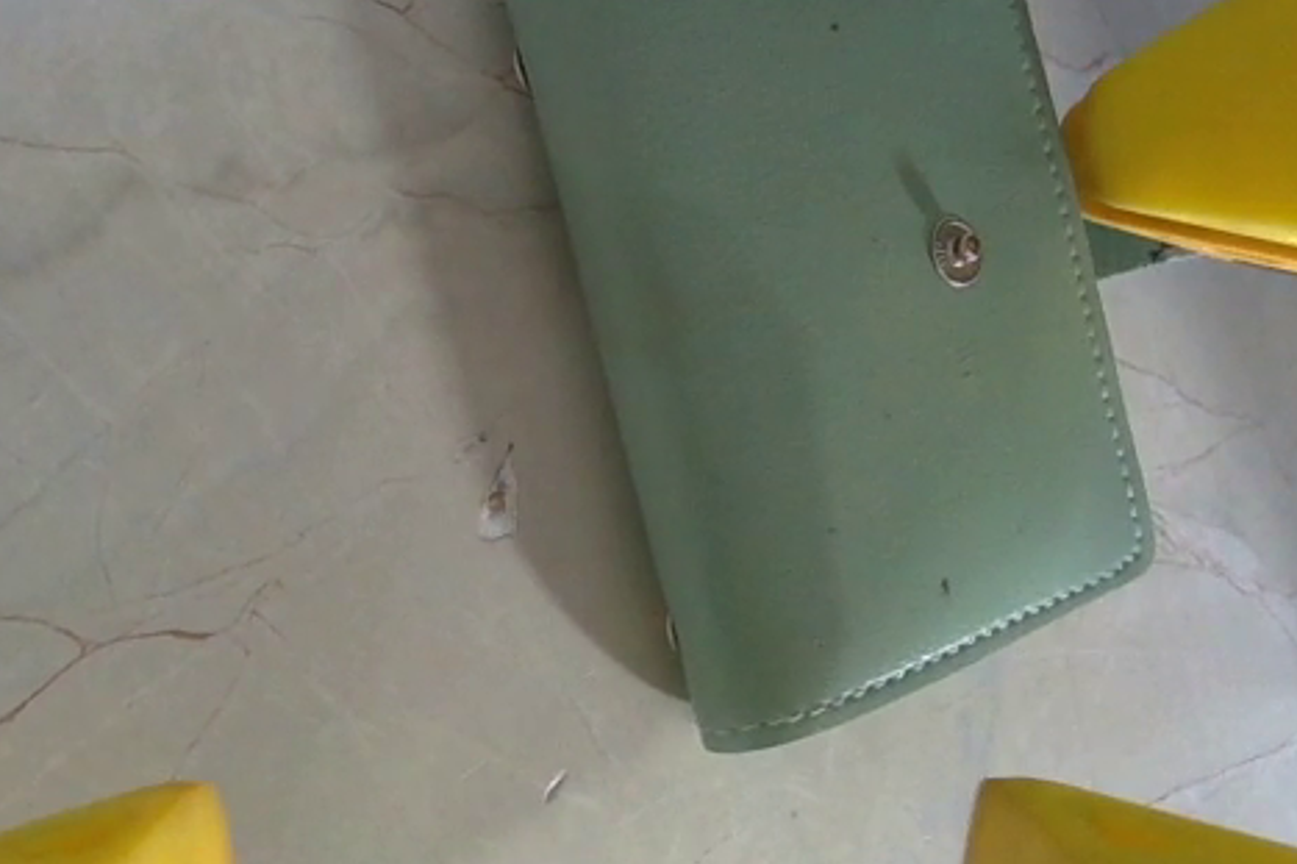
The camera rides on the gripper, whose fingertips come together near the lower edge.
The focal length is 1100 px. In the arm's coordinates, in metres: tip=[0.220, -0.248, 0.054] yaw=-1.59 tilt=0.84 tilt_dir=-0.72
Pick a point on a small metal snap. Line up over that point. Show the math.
Small metal snap: pixel (956, 251)
Spot straight below the gripper: (400, 782)
Offset right in the picture ≈ 0.063 m
Offset up in the picture ≈ 0.065 m
Picture right, in the arm's axes = (cos(yaw), sin(yaw)) = (cos(-1.59), sin(-1.59)) = (-0.019, -1.000)
Picture up, in the arm's axes = (-sin(yaw), cos(yaw)) = (1.000, -0.019)
Move = offset right · picture right + offset up · picture up = 0.063 · (-0.019, -1.000) + 0.065 · (1.000, -0.019) = (0.064, -0.064) m
New position = tip + move = (0.220, -0.248) + (0.064, -0.064) = (0.284, -0.312) m
Length of the move = √(0.064² + (-0.064)²) = 0.091 m
Lined up to begin with (within 0.02 m)? 0.091 ≥ 0.02, so no
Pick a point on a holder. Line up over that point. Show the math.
Holder: pixel (826, 290)
Spot straight below the gripper: (400, 782)
Offset right in the picture ≈ 0.043 m
Offset up in the picture ≈ 0.058 m
Picture right, in the arm's axes = (cos(yaw), sin(yaw)) = (cos(-1.59), sin(-1.59)) = (-0.019, -1.000)
Picture up, in the arm's axes = (-sin(yaw), cos(yaw)) = (1.000, -0.019)
Move = offset right · picture right + offset up · picture up = 0.043 · (-0.019, -1.000) + 0.058 · (1.000, -0.019) = (0.057, -0.044) m
New position = tip + move = (0.220, -0.248) + (0.057, -0.044) = (0.277, -0.292) m
Length of the move = √(0.057² + (-0.044)²) = 0.072 m
Lined up to begin with (within 0.02 m)? 0.072 ≥ 0.02, so no
